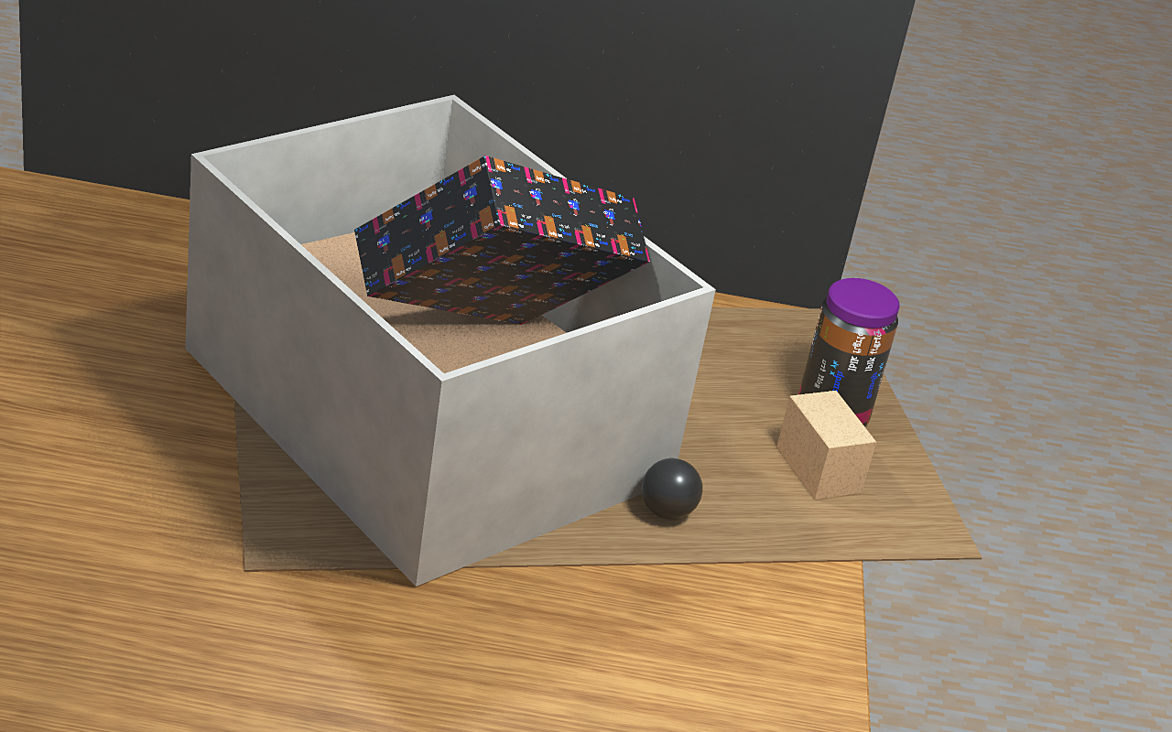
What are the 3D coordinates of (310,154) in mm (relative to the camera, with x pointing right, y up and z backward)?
(-266, 205, -1803)

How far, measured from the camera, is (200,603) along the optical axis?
1.56 metres

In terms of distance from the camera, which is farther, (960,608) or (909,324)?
(909,324)

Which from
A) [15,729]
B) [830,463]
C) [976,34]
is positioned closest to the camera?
[15,729]

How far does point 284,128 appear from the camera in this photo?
2.26 meters

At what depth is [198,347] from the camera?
1.82 meters

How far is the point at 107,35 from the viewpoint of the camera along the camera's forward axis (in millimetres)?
2209

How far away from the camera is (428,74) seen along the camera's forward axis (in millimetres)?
2198

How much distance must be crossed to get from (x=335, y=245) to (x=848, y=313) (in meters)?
0.50

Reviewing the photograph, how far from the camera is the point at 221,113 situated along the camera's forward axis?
2.25 meters

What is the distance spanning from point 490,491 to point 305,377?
203 millimetres

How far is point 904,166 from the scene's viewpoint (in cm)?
391.2

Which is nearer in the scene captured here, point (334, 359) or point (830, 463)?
point (334, 359)

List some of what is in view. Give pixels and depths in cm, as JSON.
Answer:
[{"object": "box", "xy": [500, 242], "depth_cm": 157.3}]

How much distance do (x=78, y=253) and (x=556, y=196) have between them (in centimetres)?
61.2

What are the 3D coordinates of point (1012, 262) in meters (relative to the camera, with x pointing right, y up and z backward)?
(0.833, 0.203, -3.644)

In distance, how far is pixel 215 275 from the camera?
1.75m

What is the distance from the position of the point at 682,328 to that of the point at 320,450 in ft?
1.13
